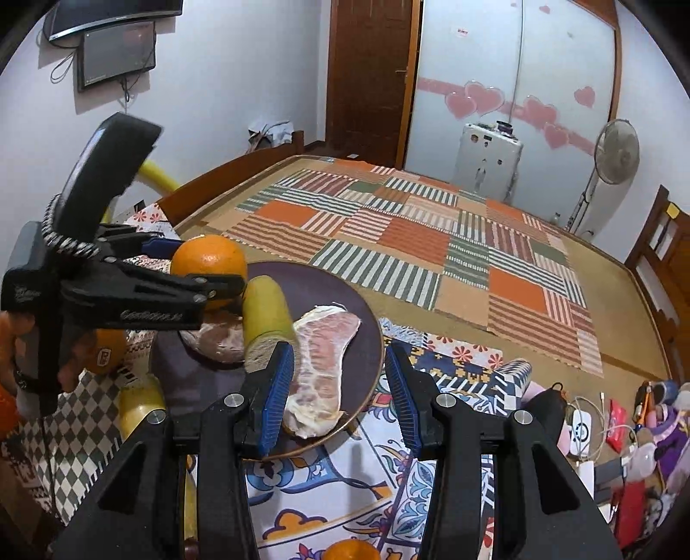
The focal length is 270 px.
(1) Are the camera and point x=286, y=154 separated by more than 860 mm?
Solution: yep
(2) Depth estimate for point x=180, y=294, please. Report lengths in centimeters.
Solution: 12.6 cm
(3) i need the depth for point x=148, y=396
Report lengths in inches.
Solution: 5.0 in
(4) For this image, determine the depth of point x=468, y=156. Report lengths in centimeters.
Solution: 129.7 cm
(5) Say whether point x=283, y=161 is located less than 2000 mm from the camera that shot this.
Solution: yep
